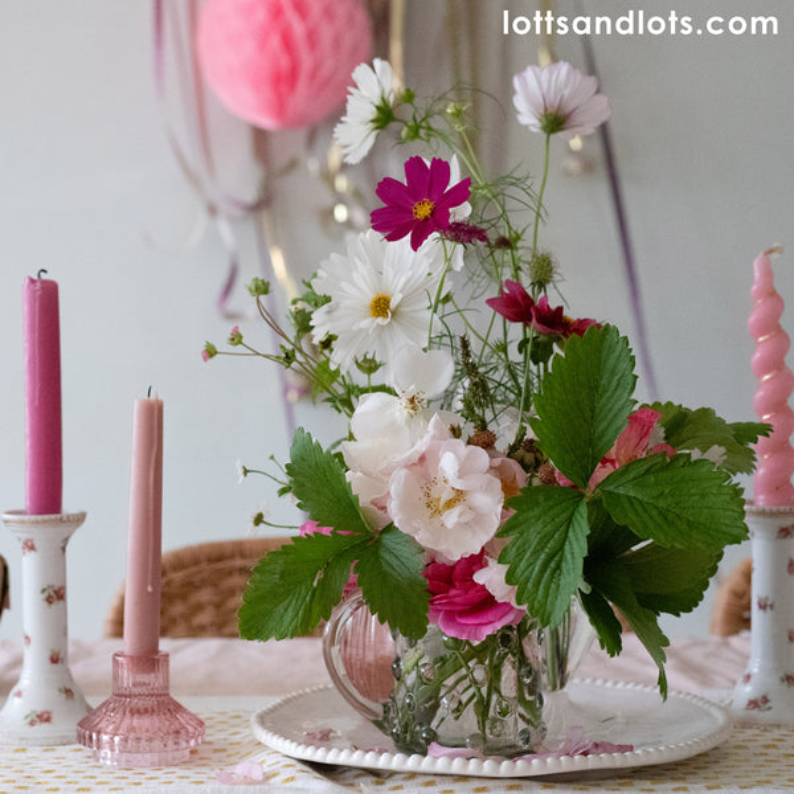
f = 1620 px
the flower arrangement_width: 258 millimeters
the pink taper candle near (146, 532)_width: 17 millimeters
the pink glass candle holder near (140, 717)_width: 70 millimeters
dist the glass pitcher vase near (440, 684) to the flower arrangement near (485, 409): 151 millimeters
